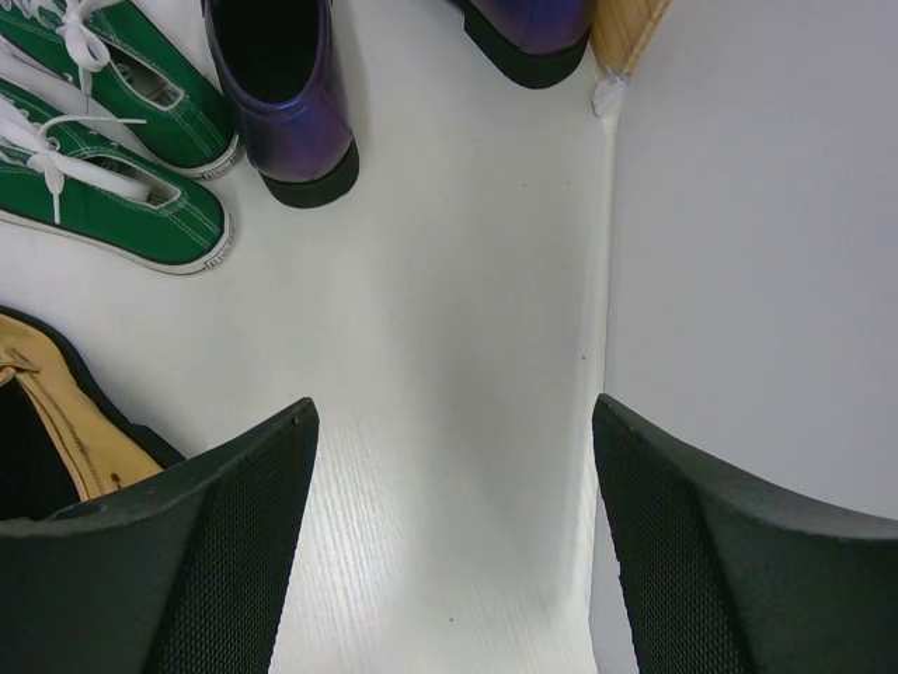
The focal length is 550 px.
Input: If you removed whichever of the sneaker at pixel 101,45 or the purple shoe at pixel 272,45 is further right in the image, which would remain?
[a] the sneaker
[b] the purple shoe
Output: a
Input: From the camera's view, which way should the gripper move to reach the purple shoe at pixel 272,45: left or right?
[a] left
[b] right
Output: a
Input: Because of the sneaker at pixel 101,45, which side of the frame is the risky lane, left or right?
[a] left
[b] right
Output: a
